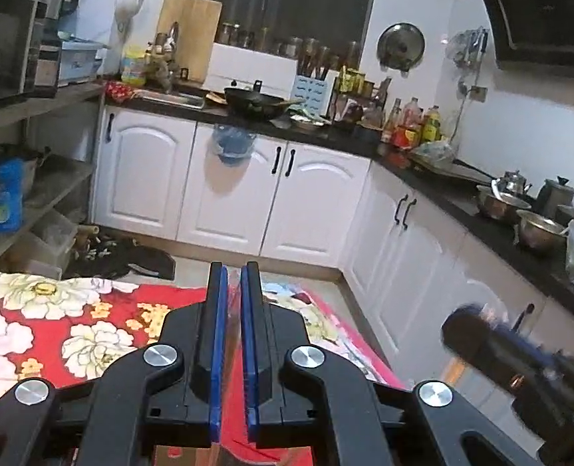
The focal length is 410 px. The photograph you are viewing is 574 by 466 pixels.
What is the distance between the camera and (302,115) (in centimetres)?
213.2

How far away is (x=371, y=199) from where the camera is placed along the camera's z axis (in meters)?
1.85

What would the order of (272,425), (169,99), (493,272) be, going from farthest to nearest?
(169,99), (493,272), (272,425)

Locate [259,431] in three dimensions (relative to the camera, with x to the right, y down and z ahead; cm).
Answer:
(-0.4, 3.6, 6.9)

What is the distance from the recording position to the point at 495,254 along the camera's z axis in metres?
1.00

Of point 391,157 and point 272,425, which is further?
point 391,157

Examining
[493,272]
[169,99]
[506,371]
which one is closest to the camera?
[506,371]

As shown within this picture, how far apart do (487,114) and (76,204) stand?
6.633 feet

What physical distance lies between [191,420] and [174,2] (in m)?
2.29

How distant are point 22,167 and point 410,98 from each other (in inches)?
81.64

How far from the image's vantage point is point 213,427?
2.64 inches

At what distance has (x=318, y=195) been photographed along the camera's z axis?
190.6cm

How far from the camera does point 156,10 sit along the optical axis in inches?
75.04

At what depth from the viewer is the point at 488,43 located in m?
1.82

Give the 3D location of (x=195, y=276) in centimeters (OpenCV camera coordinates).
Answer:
(-41.7, 20.6, 185.2)

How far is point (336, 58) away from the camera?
7.224 feet

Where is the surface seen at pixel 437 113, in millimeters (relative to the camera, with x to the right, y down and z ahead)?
(879, -652, 2167)

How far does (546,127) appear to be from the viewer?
143.0 cm

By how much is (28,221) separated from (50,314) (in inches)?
27.25

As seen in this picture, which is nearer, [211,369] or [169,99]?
[211,369]

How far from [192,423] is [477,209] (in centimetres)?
128.0

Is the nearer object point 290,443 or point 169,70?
point 290,443

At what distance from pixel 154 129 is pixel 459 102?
1623 mm
